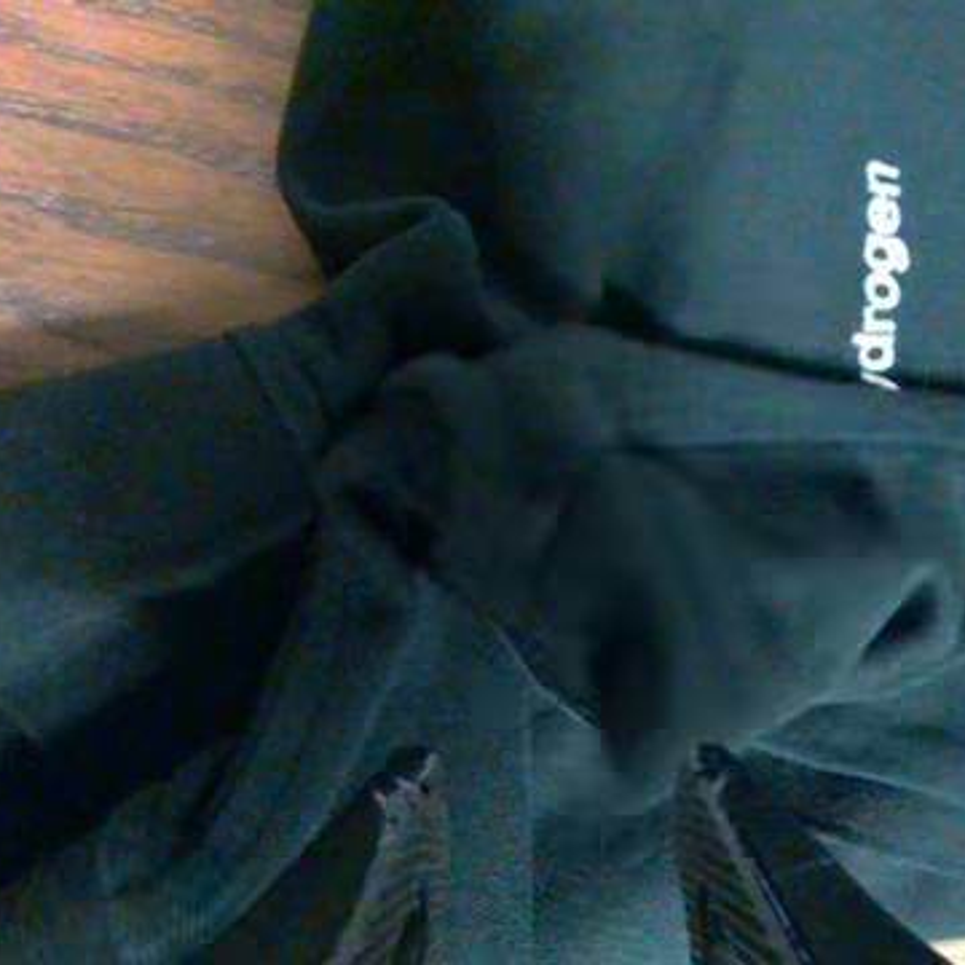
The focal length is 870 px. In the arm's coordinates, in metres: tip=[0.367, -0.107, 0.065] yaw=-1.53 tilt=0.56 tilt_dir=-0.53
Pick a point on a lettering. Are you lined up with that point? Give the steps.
Lettering: pixel (877, 269)
Going straight down, the gripper lands at: (457, 690)
Gap right in the picture ≈ 0.095 m
Gap up in the picture ≈ 0.082 m
Picture right, in the arm's axes = (cos(yaw), sin(yaw)) = (cos(-1.53), sin(-1.53)) = (0.041, -0.999)
Picture up, in the arm's axes = (-sin(yaw), cos(yaw)) = (0.999, 0.041)
Move = gap right * picture right + gap up * picture up = 0.095 * (0.041, -0.999) + 0.082 * (0.999, 0.041) = (0.086, -0.092) m
Goal = tip + move = (0.367, -0.107) + (0.086, -0.092) = (0.453, -0.199) m
Distance to move = sqrt(0.086^2 + (-0.092)^2) = 0.126 m
Lined up (within 0.02 m)? 0.126 >= 0.02, so no
